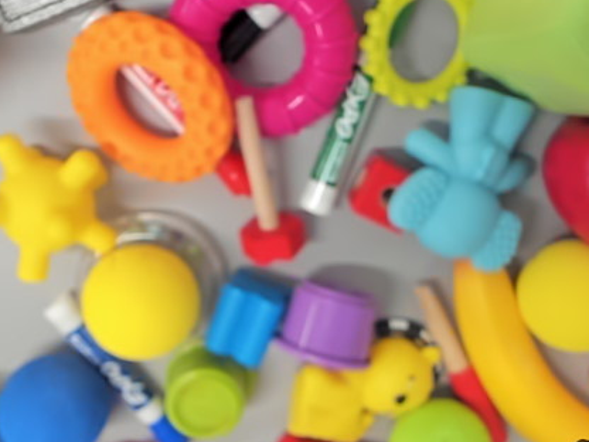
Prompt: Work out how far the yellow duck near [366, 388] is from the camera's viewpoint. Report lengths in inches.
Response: It's 15.9 in away.

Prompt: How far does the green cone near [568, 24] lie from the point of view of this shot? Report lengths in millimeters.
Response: I'd say 306 mm.

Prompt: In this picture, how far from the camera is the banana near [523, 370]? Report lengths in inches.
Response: 15.6 in, roughly.

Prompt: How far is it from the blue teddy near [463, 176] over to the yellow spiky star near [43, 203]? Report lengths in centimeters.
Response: 21.2 cm or so.

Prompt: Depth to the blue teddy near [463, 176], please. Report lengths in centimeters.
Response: Maybe 37.2 cm.

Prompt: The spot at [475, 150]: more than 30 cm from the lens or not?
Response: Yes

